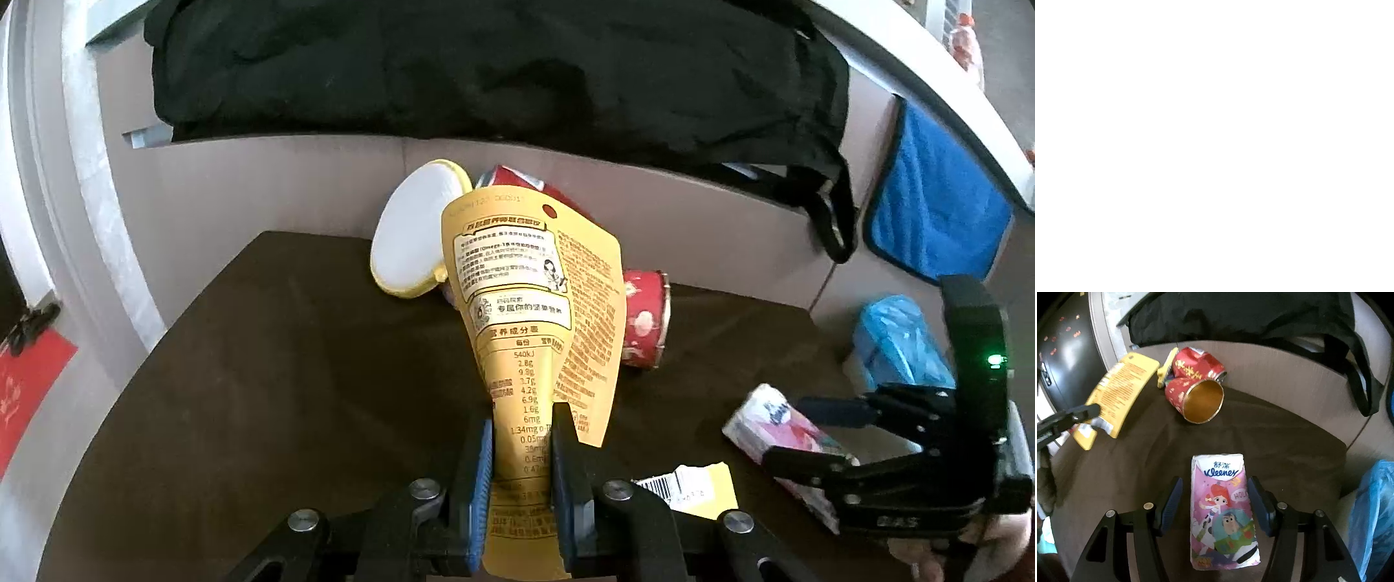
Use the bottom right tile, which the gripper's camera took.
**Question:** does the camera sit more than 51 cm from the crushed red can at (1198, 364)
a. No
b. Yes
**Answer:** a. No

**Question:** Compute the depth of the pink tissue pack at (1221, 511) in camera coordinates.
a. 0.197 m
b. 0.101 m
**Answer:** b. 0.101 m

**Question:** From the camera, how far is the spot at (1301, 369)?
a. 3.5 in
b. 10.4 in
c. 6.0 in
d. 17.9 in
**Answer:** c. 6.0 in

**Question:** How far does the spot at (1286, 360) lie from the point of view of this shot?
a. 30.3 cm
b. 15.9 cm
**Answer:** b. 15.9 cm

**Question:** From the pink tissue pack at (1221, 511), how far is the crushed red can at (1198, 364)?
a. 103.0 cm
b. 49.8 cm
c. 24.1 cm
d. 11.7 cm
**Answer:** c. 24.1 cm

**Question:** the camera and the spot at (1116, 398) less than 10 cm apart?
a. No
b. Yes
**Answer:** a. No

